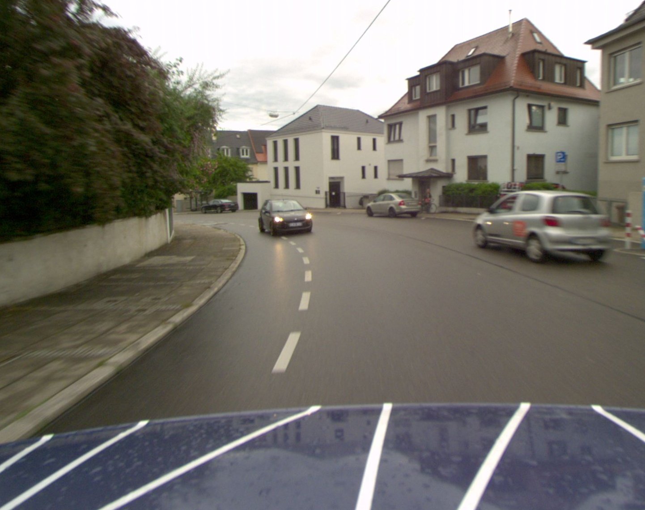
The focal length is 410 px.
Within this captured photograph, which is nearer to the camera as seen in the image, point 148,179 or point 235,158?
point 148,179

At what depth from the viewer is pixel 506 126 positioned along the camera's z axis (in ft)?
70.2

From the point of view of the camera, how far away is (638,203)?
1280 centimetres

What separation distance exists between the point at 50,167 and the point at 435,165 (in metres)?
25.2

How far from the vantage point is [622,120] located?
14.3 metres

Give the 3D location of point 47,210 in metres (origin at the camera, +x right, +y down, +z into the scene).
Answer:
(-4.16, -0.75, 7.09)

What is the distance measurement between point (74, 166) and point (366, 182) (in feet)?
124

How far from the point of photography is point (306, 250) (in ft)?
42.0

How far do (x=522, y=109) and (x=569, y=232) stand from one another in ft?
59.3

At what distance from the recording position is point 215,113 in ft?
34.0

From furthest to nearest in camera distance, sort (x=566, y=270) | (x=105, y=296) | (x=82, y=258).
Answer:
(x=82, y=258)
(x=105, y=296)
(x=566, y=270)

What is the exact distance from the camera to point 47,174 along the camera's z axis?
17.6 feet

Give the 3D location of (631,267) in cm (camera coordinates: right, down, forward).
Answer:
(574, 27, 681)

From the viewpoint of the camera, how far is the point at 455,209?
24860mm

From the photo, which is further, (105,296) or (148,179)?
(105,296)

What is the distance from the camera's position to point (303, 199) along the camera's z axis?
42068mm

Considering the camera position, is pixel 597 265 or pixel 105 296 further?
pixel 105 296

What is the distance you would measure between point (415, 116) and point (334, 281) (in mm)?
24451

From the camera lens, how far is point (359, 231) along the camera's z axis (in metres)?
16.6

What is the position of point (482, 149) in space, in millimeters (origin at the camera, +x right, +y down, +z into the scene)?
(9976, -6454, 23396)

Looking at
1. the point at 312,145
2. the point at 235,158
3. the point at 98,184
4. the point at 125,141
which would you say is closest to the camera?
the point at 98,184

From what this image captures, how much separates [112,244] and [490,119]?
20821 mm

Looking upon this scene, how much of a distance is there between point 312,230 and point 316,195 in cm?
2313
